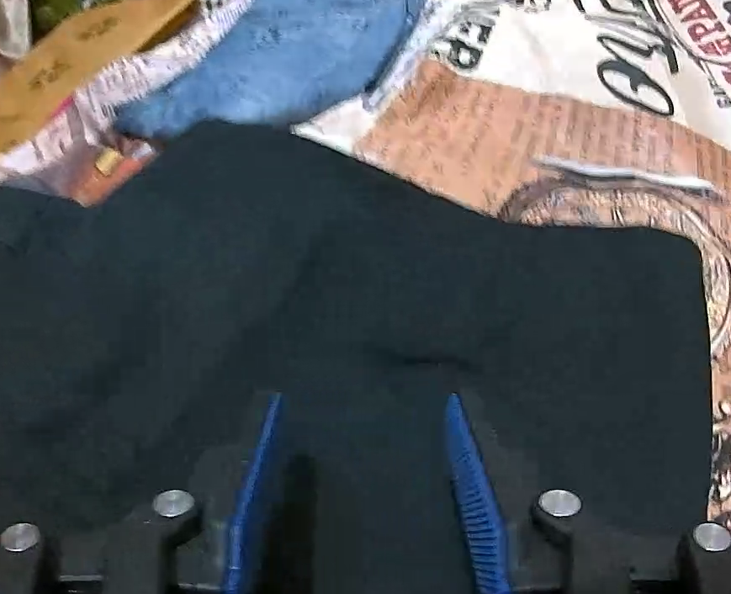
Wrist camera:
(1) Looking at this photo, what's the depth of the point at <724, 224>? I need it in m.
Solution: The camera is 0.231 m from the point at <724, 224>.
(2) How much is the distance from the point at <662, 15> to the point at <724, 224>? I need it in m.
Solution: 0.299 m
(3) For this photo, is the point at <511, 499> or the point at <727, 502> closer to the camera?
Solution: Closer: the point at <511, 499>
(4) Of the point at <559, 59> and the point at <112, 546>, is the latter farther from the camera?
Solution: no
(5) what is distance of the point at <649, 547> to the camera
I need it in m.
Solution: About 0.068 m.
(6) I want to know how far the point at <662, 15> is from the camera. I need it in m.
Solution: Estimated at 0.391 m.
